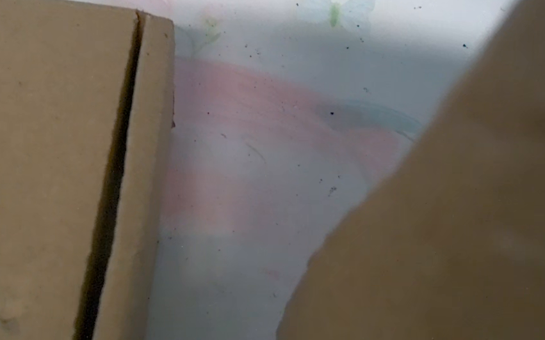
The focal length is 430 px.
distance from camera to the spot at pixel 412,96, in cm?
Maybe 20.6 cm.
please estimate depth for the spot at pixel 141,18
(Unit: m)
It's about 0.133 m away.
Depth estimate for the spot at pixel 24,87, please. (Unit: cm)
11.4 cm, roughly.
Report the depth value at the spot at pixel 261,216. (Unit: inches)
It's about 6.5 in away.
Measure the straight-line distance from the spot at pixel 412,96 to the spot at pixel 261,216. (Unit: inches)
Just about 3.8 in.
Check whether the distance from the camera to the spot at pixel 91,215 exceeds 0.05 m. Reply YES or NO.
YES.
